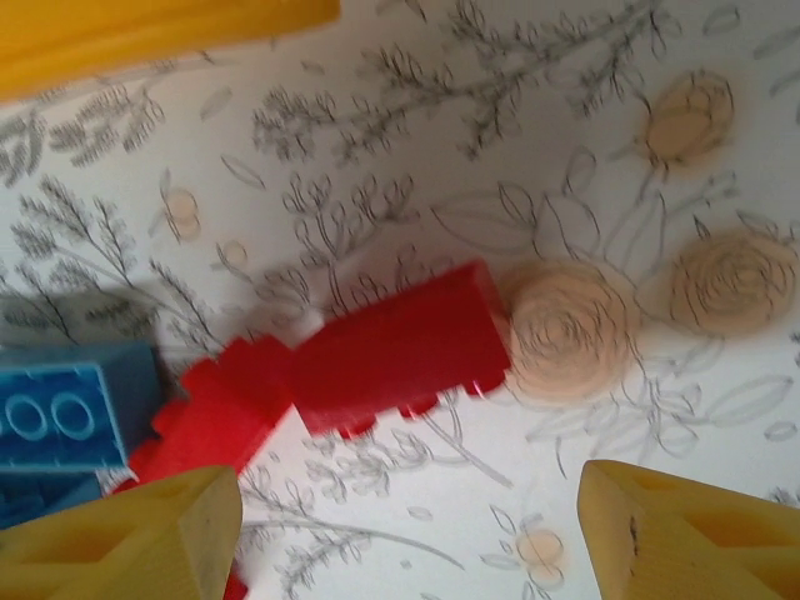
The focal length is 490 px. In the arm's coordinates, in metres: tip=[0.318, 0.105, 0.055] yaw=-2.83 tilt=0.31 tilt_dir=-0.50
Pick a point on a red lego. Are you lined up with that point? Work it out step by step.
Red lego: pixel (238, 403)
Going straight down, the gripper lands at: (441, 395)
Offset right in the image ≈ -0.043 m
Offset up in the image ≈ 0.007 m
Image right, in the arm's axes = (cos(yaw), sin(yaw)) = (cos(-2.83), sin(-2.83)) = (-0.952, -0.307)
Image up, in the arm's axes = (-sin(yaw), cos(yaw)) = (0.307, -0.952)
Move = offset right × image right + offset up × image up = -0.043 × (-0.952, -0.307) + 0.007 × (0.307, -0.952) = (0.043, 0.007) m
New position = tip + move = (0.318, 0.105) + (0.043, 0.007) = (0.361, 0.112) m
Distance to move = √(0.043² + 0.007²) = 0.044 m
Lined up (within 0.02 m)? 0.044 ≥ 0.02, so no
